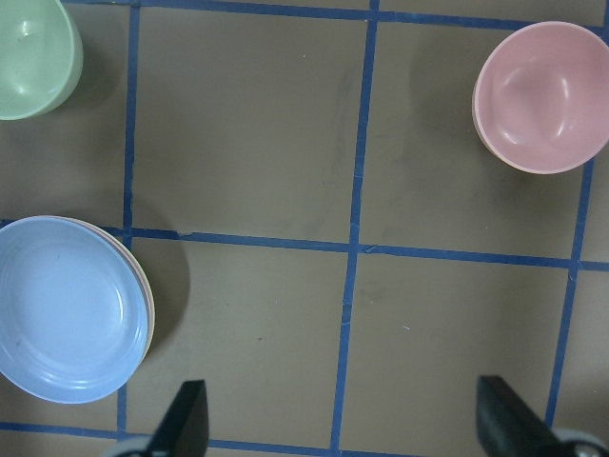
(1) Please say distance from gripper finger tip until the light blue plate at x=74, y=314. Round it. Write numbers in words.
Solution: Forty-three centimetres.
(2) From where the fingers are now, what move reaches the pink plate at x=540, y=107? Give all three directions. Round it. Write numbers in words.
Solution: Right twenty-two centimetres, up fifteen centimetres and forward thirty centimetres.
